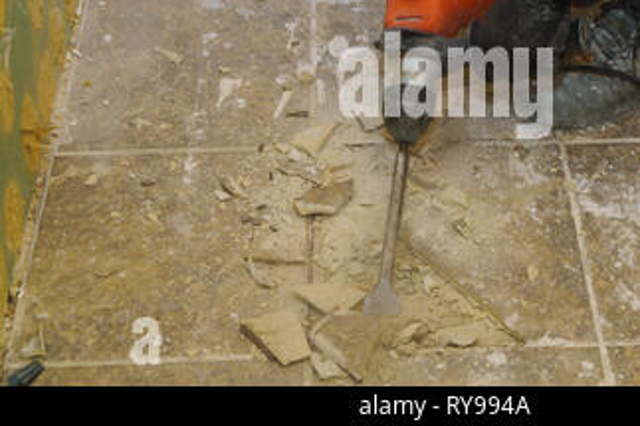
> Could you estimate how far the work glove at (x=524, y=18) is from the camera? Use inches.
66 inches.
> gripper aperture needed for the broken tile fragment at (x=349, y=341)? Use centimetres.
7 centimetres.
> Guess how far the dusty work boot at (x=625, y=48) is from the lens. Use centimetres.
174 centimetres.
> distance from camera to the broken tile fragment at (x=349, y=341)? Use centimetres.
150 centimetres.
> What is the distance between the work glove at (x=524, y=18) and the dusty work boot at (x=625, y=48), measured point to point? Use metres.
0.14 metres.
